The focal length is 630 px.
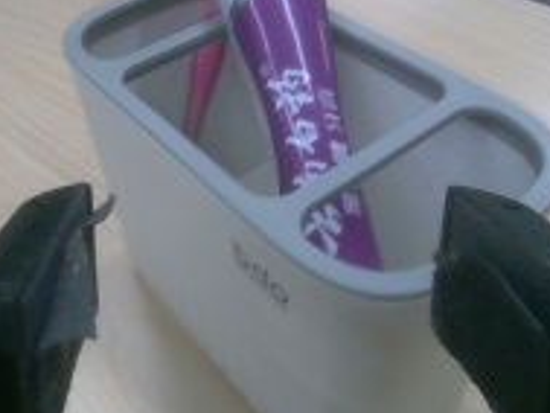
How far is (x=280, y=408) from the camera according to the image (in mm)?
212

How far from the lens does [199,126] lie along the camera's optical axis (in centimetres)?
21.7

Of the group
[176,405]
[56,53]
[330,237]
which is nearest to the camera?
[330,237]

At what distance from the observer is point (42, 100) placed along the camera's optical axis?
1.178 feet

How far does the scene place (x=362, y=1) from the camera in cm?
43.6

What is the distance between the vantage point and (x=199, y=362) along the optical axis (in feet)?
0.81

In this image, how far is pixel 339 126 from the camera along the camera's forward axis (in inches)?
7.27

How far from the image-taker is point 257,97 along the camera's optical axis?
190mm

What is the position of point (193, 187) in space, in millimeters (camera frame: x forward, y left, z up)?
(161, 21, 5)

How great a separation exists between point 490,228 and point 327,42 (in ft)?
0.37

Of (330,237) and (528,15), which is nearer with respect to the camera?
(330,237)

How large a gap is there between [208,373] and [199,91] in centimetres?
10.8

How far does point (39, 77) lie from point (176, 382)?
227 millimetres

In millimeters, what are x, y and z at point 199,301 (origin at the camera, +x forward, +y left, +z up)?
(219, 27, -33)

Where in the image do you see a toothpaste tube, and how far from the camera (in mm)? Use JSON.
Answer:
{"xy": [289, 53], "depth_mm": 183}

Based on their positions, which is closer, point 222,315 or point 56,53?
point 222,315

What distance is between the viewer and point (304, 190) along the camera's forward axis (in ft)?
0.51

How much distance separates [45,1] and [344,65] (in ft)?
1.05
